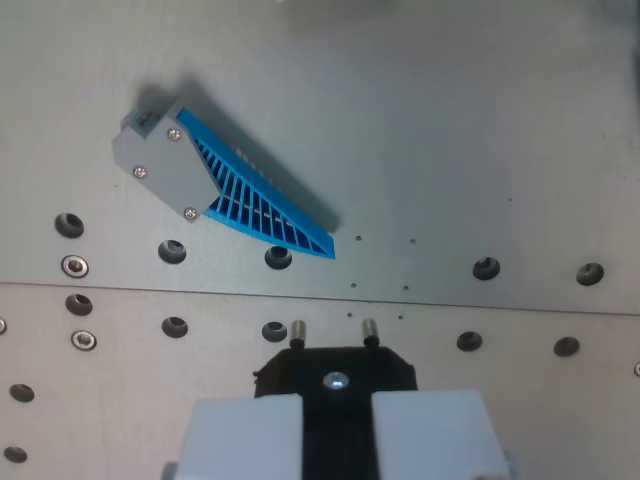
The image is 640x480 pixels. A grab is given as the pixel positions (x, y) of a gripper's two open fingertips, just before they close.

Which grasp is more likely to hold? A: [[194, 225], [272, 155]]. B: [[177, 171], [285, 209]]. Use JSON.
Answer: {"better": "A", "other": "too_narrow"}

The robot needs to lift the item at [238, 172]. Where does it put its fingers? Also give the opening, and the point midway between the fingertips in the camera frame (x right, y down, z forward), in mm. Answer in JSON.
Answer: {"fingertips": [[197, 222], [265, 154]], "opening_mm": 63, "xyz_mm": [-57, -34, 371]}

